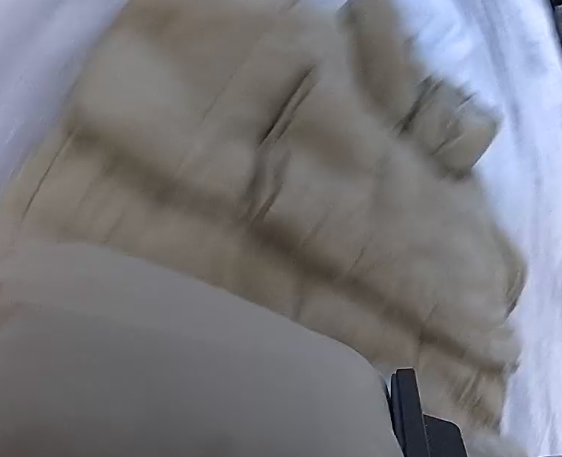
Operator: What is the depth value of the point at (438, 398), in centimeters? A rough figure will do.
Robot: 37 centimeters
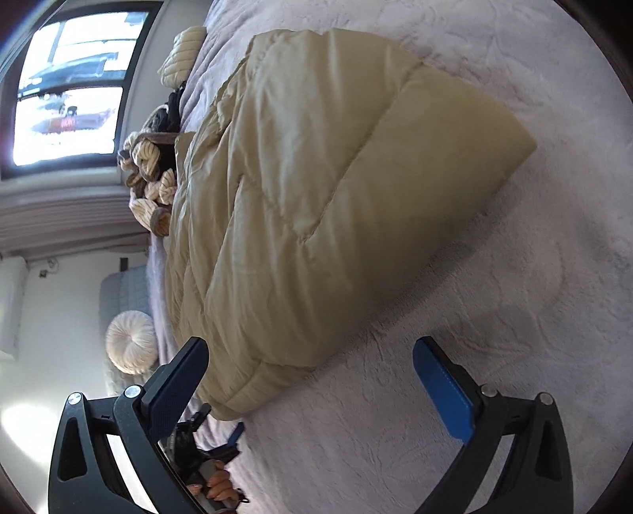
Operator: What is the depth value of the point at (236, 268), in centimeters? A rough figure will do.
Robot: 12 centimeters
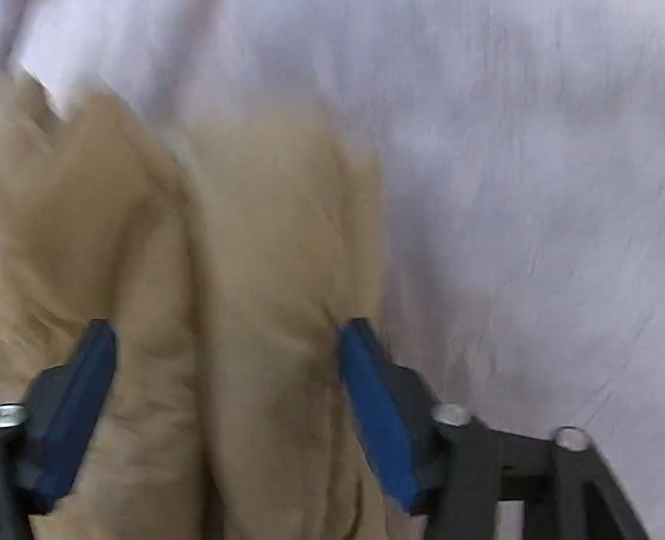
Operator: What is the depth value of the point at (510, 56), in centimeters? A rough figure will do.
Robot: 14 centimeters
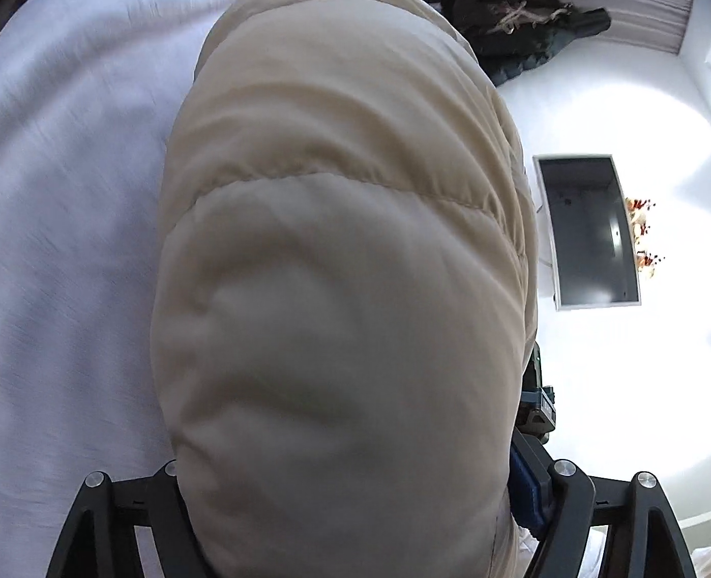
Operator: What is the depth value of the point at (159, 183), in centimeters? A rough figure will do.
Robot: 14 centimeters
